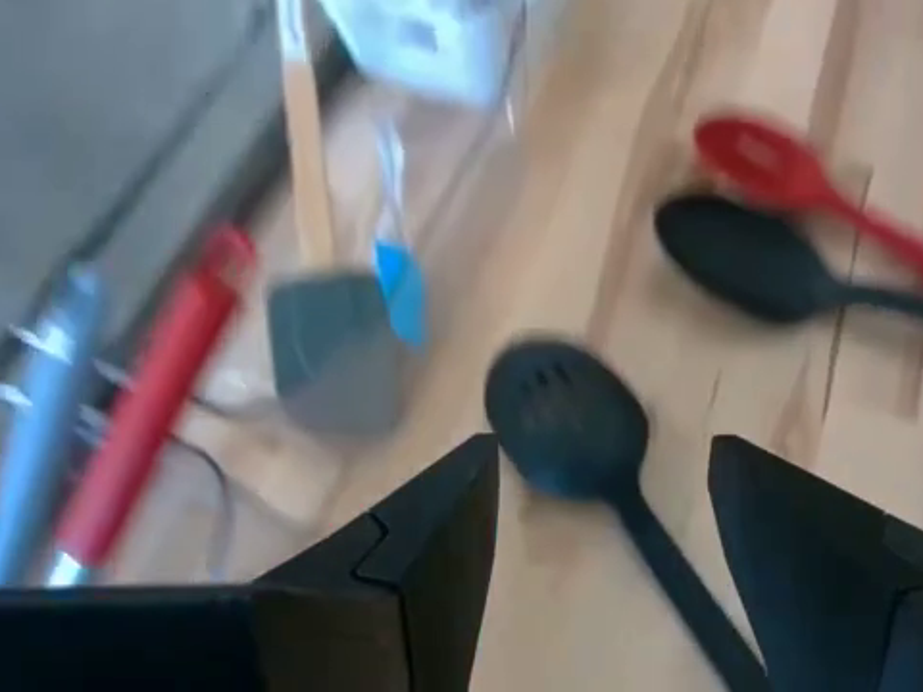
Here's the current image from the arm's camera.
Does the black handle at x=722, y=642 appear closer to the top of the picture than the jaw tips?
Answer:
No
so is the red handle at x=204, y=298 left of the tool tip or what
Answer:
Yes
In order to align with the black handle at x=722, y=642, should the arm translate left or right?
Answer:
Right
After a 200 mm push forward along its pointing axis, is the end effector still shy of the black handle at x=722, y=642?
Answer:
No
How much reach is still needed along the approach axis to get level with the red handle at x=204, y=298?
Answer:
~0.095 m
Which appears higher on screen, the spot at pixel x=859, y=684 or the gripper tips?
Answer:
The gripper tips
